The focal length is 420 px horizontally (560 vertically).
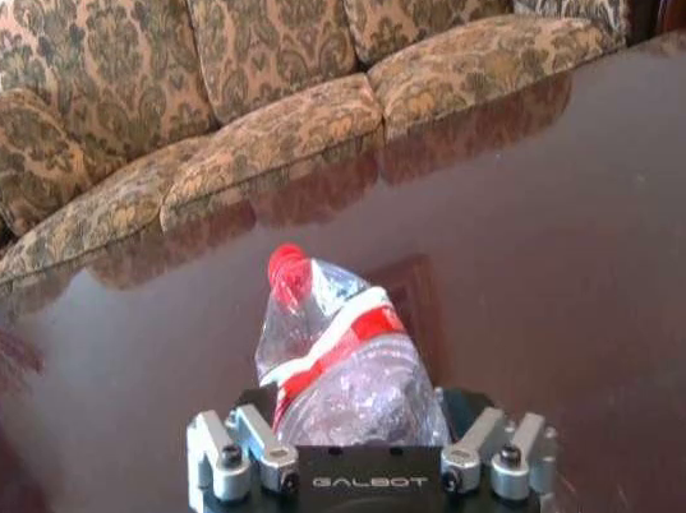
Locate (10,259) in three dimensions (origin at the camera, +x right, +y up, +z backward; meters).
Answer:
(-0.858, -0.006, -1.046)

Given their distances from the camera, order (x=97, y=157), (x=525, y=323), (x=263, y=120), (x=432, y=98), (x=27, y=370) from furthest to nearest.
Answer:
(x=97, y=157)
(x=263, y=120)
(x=432, y=98)
(x=27, y=370)
(x=525, y=323)

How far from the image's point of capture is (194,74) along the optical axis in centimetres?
143.3

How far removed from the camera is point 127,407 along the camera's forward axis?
1.028 feet

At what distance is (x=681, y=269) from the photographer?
0.24 meters

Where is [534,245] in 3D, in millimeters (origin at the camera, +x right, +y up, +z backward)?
(140, 6, -306)

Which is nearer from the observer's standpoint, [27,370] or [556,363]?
[556,363]

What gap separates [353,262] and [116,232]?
32.89 inches

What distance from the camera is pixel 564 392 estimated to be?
0.21 m

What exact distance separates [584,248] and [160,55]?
1.48 m

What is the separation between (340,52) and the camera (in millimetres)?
1395

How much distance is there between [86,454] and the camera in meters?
0.29

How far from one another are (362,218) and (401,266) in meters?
0.10

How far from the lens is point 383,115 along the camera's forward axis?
944mm

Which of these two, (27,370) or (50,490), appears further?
(27,370)

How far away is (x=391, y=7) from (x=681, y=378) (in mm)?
1326

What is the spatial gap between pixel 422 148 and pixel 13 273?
1071mm

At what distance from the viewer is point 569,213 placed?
0.32m

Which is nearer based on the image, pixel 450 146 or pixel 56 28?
pixel 450 146

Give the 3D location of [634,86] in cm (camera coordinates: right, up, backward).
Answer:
(32.0, 14.0, -46.0)

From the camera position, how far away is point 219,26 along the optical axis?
1.40m

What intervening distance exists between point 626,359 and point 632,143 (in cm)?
22.7

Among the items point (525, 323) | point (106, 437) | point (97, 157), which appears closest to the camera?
point (525, 323)
